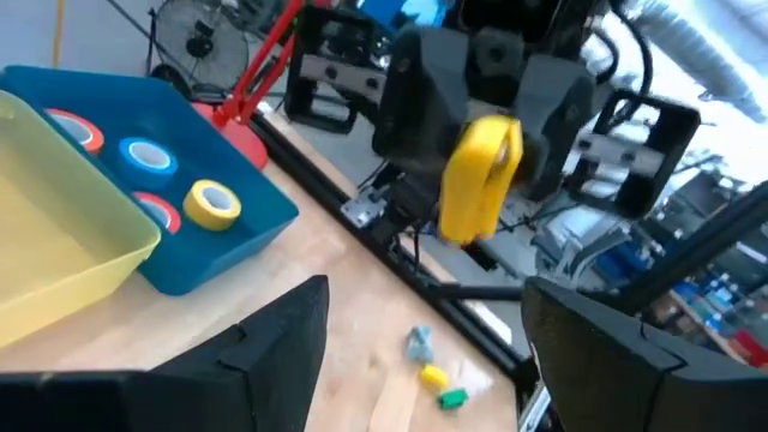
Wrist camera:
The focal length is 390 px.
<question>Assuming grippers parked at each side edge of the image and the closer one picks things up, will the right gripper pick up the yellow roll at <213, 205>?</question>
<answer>No.</answer>
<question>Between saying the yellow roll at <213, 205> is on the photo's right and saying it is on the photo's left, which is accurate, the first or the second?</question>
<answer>The second.</answer>
